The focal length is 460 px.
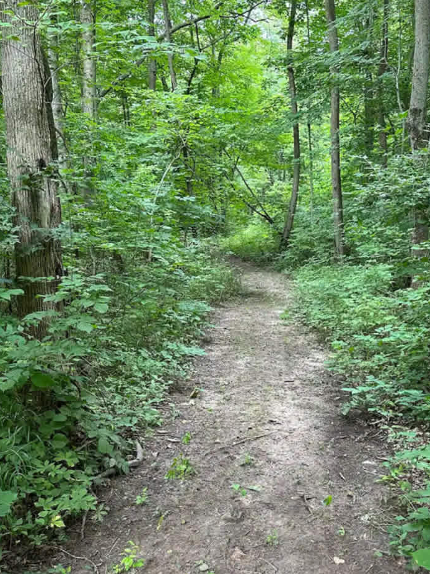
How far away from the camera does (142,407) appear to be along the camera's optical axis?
5.07 metres

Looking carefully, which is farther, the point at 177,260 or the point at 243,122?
the point at 243,122

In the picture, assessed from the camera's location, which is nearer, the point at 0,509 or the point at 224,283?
the point at 0,509

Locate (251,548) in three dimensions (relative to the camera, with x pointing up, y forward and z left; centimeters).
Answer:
(-183, 303, -25)

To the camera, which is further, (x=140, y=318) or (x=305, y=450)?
(x=140, y=318)

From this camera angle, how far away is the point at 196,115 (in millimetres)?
9555

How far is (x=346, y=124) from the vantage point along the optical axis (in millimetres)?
17097

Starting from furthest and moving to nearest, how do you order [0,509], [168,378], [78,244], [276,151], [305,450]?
[276,151], [168,378], [78,244], [305,450], [0,509]

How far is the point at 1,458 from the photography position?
3411 millimetres

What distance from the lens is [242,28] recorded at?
15.7 metres

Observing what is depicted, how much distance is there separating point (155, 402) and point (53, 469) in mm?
1906

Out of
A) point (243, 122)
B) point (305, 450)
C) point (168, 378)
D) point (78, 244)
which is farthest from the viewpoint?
point (243, 122)

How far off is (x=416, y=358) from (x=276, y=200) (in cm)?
1595

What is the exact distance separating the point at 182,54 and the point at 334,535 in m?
5.90

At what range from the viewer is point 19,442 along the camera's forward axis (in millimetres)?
3554

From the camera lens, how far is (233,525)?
3290 mm

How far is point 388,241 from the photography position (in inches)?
361

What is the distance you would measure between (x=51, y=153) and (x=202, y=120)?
6.08 meters

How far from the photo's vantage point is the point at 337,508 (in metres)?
3.38

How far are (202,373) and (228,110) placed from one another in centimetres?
1052

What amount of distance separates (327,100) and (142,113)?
5.66m

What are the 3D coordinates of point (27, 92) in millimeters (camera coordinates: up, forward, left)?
(1567, 4323, 1513)

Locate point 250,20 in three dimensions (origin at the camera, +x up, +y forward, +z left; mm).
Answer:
(8511, 16394, -1260)
